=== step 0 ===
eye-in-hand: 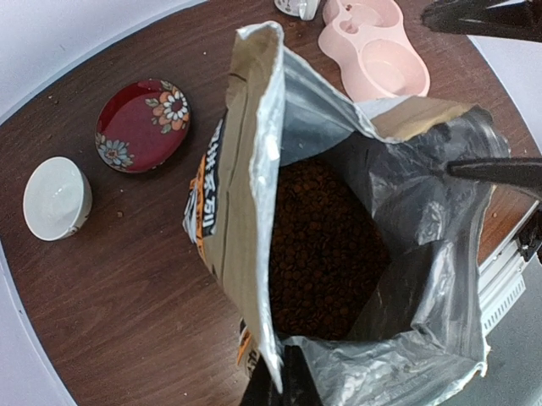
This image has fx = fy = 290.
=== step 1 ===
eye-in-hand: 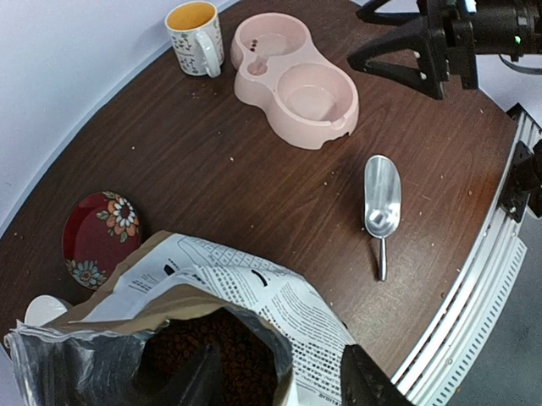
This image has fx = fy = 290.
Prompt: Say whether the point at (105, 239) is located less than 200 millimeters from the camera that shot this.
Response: No

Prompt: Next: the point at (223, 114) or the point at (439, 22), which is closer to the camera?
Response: The point at (439, 22)

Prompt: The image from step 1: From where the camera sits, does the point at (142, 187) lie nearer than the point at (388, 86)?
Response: Yes

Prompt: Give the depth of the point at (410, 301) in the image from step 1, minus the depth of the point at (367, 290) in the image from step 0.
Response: 125 millimeters

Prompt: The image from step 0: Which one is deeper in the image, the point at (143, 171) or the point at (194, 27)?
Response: The point at (194, 27)

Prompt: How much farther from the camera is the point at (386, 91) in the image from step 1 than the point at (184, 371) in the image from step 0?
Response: 135 millimeters

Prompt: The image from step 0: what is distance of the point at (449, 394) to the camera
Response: ~83 millimeters

